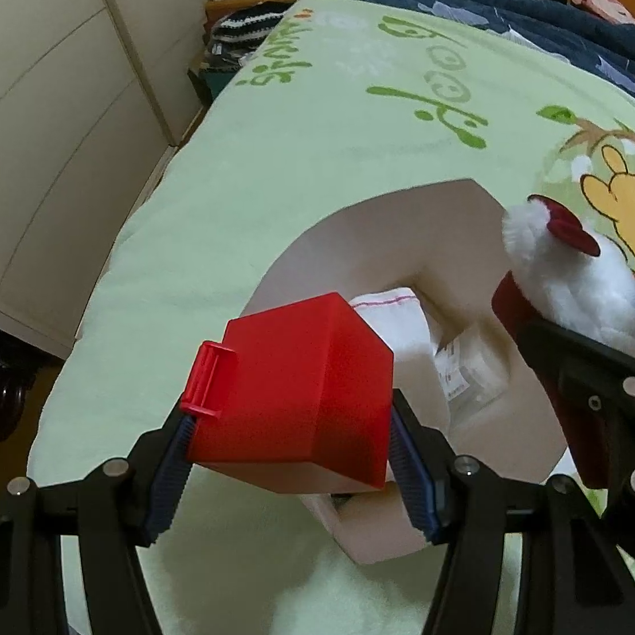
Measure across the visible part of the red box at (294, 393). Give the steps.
Physical size ≈ 6.1 cm
Opposite edges: (183, 393), (392, 393)
Apparent size = 392 - 183 = 209 px
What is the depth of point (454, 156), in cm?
39.2
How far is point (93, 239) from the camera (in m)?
0.970
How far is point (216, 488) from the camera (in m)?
0.271
